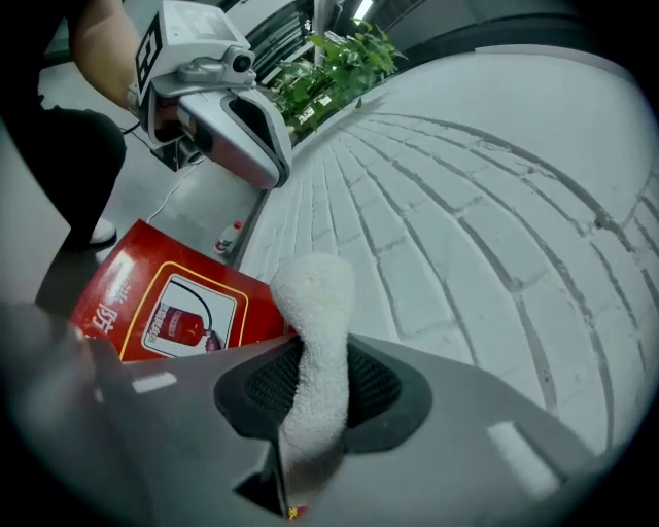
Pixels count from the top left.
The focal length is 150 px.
Q: What is the distance between the camera and the fluffy white cloth near (314, 310)?
A) 93 mm
B) 199 mm
C) 44 mm
A: A
Q: For this image, determine the depth of the point at (407, 313).
A) 157 mm
B) 1463 mm
C) 696 mm
D) 331 mm
A: A
Q: More than 200 mm between the camera and the point at (183, 268)?
A) Yes
B) No
A: B
Q: In this image, which is closer: the point at (385, 195) or the point at (391, 128)?
A) the point at (385, 195)
B) the point at (391, 128)
A: A
